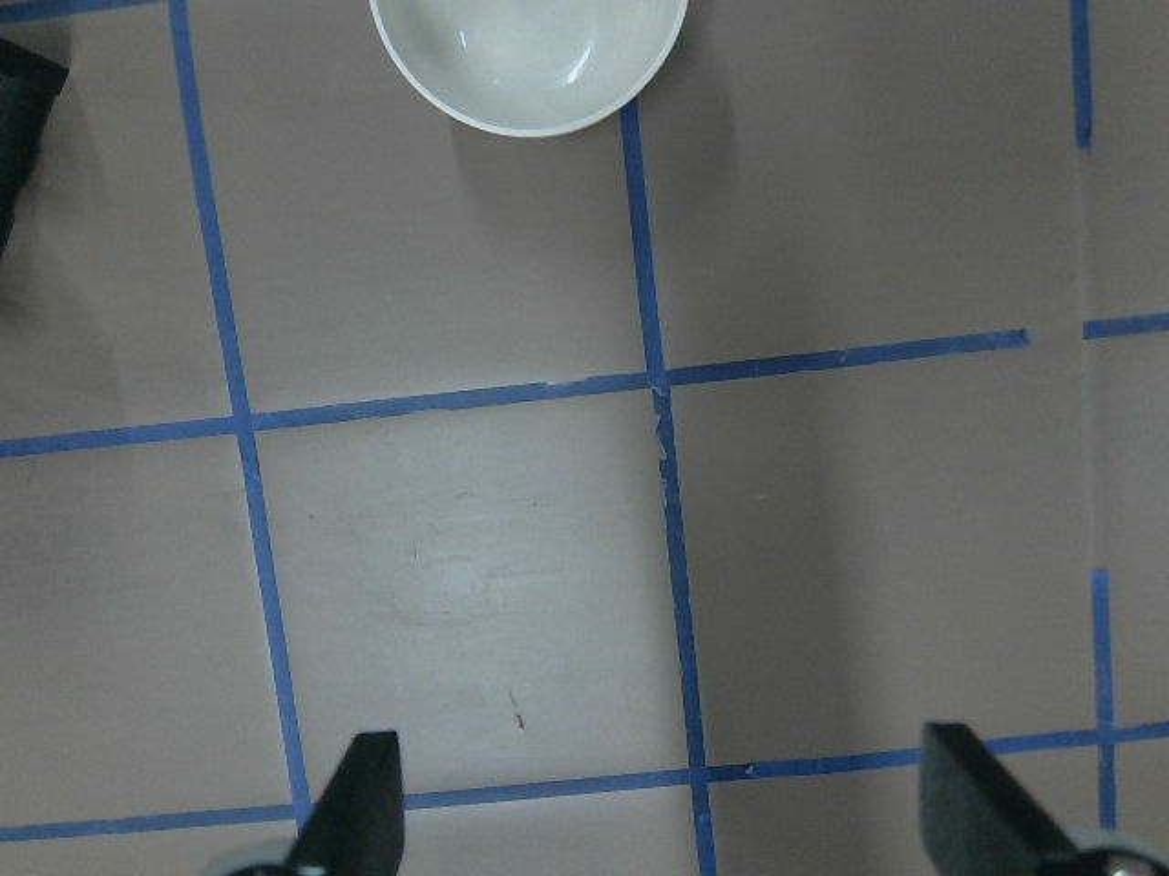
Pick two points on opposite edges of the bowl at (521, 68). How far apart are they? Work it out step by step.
True size: about 12.3 cm
Opposite edges: (399, 68), (658, 68)
Size in pixels = 658 - 399 = 259 px
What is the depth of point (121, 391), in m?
0.484
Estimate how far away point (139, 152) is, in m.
0.467
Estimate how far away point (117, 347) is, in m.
0.481
